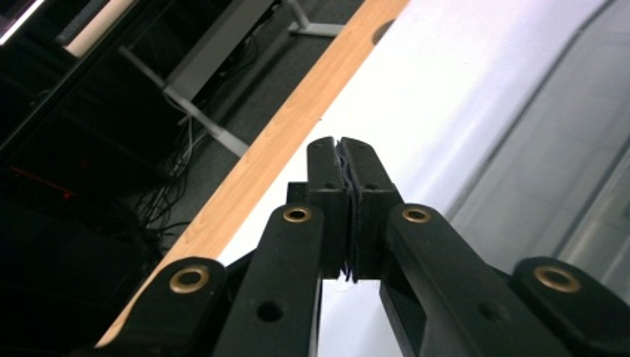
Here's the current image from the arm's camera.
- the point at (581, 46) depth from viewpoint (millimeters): 217
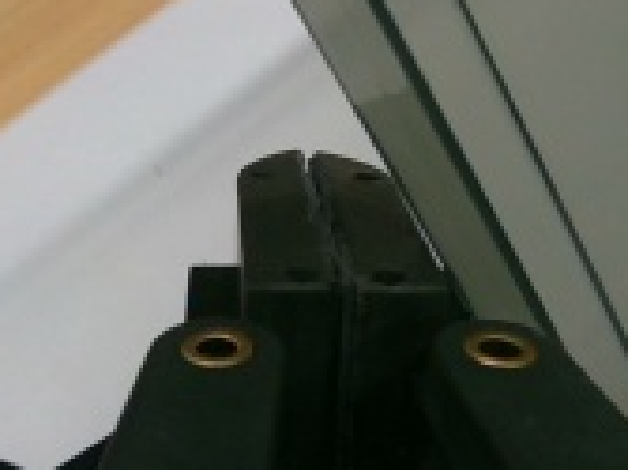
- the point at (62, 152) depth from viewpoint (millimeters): 207
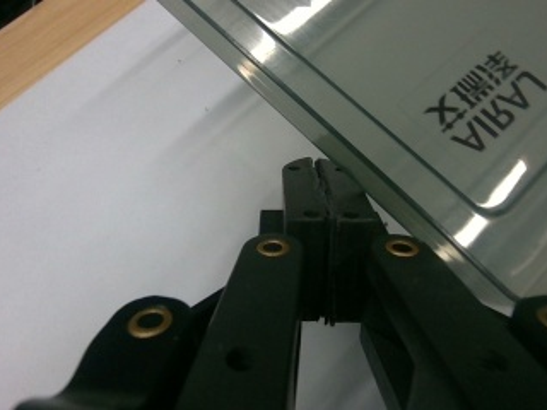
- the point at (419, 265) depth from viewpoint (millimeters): 71
